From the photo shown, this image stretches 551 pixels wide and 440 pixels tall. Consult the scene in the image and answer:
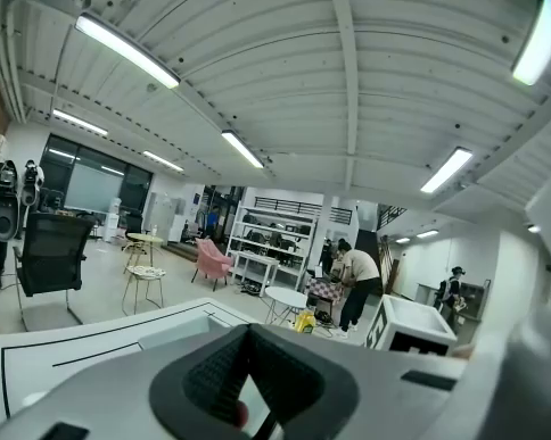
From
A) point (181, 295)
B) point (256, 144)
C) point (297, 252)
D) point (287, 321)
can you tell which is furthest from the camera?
point (297, 252)

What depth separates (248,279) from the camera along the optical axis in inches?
149.43

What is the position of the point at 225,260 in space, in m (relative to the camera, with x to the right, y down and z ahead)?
(-0.899, 0.751, 2.998)

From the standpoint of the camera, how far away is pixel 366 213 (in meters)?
4.620

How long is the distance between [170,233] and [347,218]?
16.118 feet

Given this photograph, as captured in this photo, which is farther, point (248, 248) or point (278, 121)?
point (248, 248)

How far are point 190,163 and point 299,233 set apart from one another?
3.493 meters

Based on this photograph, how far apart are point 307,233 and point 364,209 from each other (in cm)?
200.7

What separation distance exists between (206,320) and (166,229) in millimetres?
4912

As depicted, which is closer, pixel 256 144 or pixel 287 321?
pixel 287 321

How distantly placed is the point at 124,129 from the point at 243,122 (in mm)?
2477

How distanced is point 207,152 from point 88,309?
3.855m

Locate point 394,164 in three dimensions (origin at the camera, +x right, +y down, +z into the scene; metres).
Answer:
(1.860, -0.889, 2.485)

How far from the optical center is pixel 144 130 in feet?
9.467

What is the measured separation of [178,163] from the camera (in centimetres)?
417.5

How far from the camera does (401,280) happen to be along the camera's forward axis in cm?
411.4

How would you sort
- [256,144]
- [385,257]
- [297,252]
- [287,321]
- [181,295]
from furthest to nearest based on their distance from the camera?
[385,257], [297,252], [256,144], [287,321], [181,295]

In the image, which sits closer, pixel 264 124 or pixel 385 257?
pixel 264 124

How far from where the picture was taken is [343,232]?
4.521m

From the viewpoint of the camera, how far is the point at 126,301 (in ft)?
4.781

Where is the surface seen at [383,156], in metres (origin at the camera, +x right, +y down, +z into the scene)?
(1.749, -1.045, 2.614)

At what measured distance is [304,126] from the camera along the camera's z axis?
2494 mm

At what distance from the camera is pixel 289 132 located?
2.712 metres
